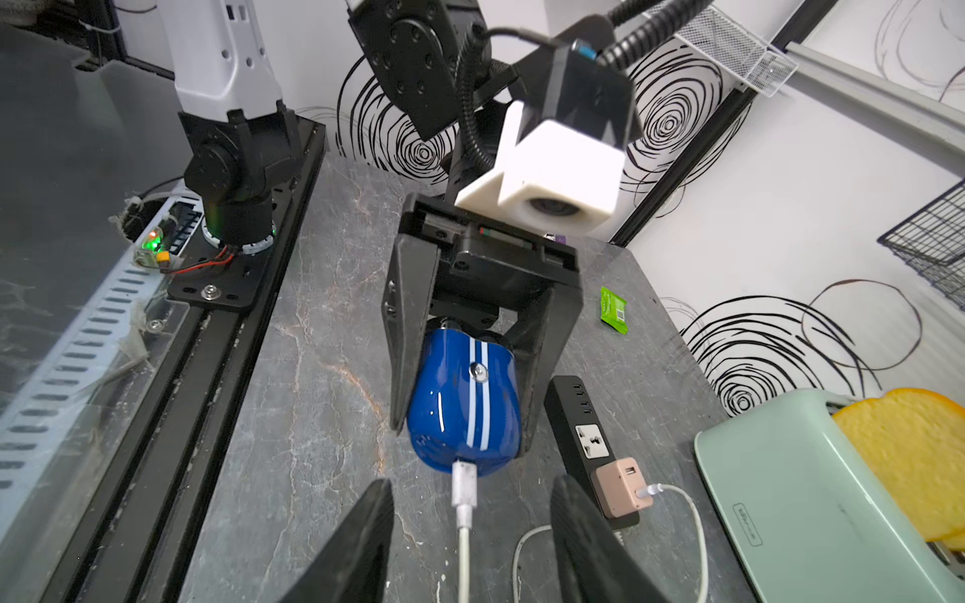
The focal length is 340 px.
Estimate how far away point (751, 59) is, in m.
0.576
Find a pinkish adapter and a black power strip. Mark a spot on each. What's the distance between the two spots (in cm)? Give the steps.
Pinkish adapter: pixel (621, 482), depth ~ 31.5 cm
Black power strip: pixel (575, 418), depth ~ 39.7 cm
Offset in the image plane ~ 3.5 cm
Depth offset = 39.7 - 31.5 = 8.2 cm
Total distance = sqrt(offset in the image plane**2 + depth offset**2) = sqrt(3.5**2 + 8.2**2) = 8.9 cm
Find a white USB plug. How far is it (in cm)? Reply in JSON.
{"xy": [464, 484], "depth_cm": 13.6}
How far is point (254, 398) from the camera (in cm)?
30.1
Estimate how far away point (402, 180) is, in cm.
61.5
